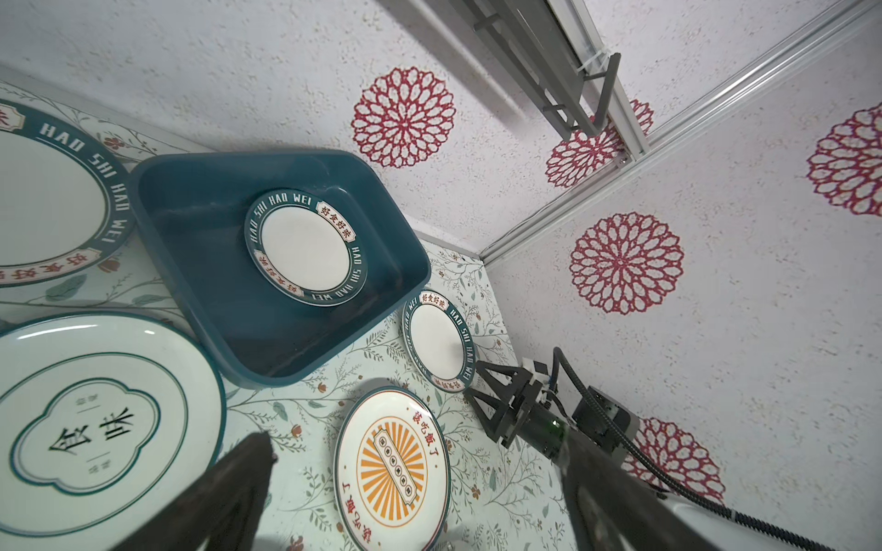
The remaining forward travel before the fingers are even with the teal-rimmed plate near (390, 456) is 19 centimetres.
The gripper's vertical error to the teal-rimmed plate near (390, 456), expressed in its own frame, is 28 centimetres down.
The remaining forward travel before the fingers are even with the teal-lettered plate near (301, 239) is 36 centimetres.
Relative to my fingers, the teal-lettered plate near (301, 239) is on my left.
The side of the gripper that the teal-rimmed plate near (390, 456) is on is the left.
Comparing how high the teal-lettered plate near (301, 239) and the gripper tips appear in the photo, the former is higher.
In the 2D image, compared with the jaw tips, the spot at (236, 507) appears lower.
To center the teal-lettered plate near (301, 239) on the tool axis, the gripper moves 16 centimetres to the left and 7 centimetres down.
